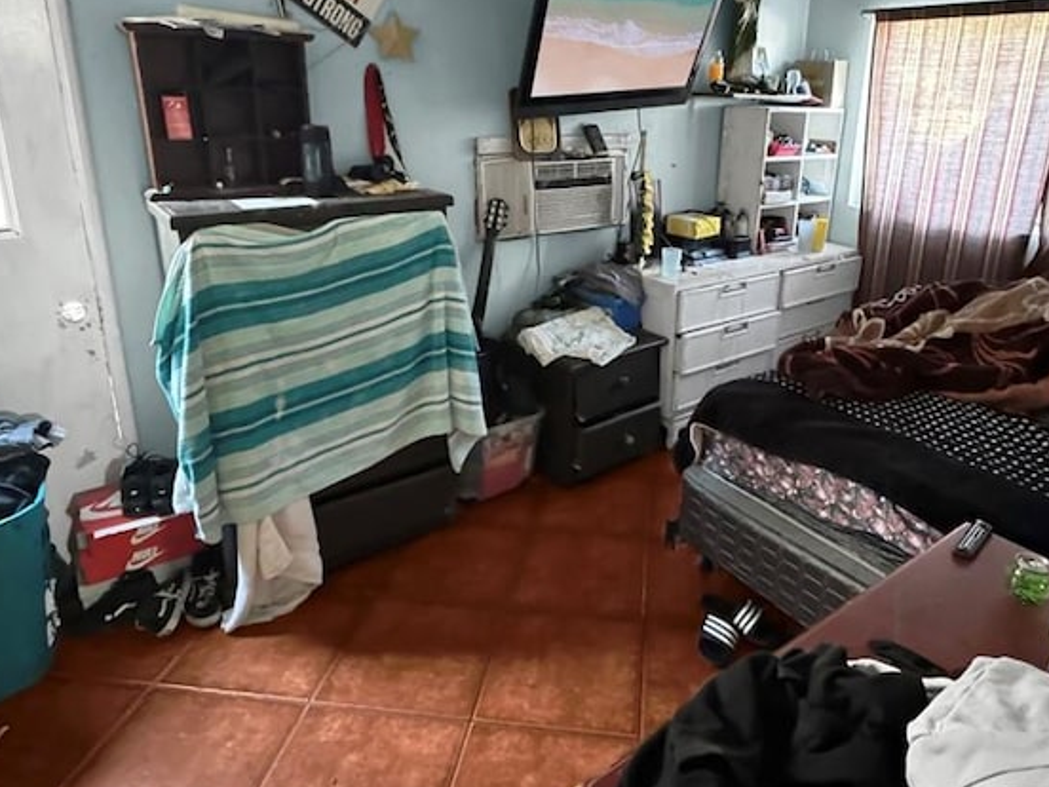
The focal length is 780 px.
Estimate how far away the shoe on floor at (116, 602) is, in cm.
226.6
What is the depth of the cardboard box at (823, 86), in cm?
385.4
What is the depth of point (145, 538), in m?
2.268
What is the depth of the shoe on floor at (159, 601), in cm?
227.5
